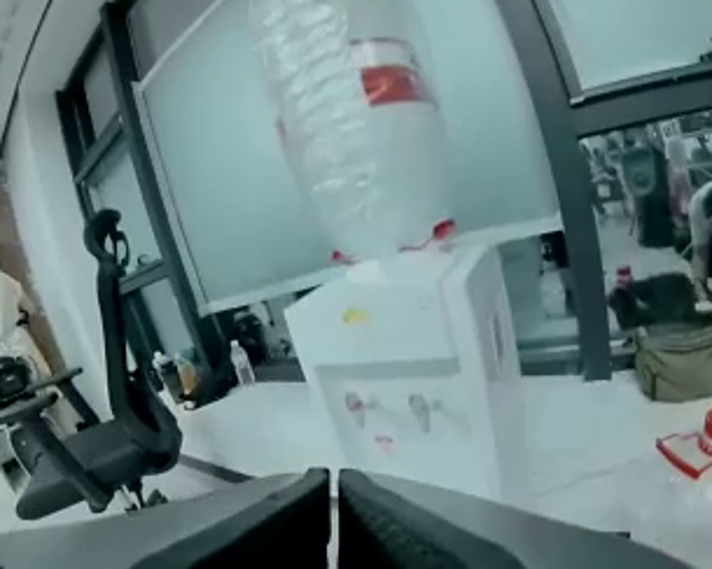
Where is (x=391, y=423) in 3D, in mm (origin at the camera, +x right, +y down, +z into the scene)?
(59, 229, 555)

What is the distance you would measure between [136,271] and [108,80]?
1.206 meters

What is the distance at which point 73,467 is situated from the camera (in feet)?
2.431

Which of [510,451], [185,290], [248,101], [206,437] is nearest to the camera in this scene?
[510,451]

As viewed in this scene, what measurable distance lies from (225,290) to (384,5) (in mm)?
1419

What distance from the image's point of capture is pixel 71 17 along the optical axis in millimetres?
1365

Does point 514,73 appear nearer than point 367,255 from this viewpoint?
No

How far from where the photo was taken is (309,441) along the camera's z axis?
1.075 m

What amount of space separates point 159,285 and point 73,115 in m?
1.466

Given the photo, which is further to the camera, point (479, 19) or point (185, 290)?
point (185, 290)

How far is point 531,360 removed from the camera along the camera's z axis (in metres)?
0.995

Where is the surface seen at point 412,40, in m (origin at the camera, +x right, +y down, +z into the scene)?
(0.088, -0.372, 0.477)

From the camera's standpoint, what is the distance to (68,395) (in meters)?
1.142

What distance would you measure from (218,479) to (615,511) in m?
1.590

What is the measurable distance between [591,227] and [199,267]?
1.618 m

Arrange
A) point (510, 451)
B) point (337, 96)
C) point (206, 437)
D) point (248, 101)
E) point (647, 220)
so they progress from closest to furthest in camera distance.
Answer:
point (337, 96)
point (510, 451)
point (647, 220)
point (248, 101)
point (206, 437)

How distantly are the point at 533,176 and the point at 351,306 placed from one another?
0.697 metres

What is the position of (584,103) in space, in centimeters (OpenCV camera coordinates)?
(55.5, -44.0, 72.5)

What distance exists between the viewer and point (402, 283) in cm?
44.8

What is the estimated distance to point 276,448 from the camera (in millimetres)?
1179

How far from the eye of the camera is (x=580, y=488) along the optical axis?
2.235 ft

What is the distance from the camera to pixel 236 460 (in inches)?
52.96
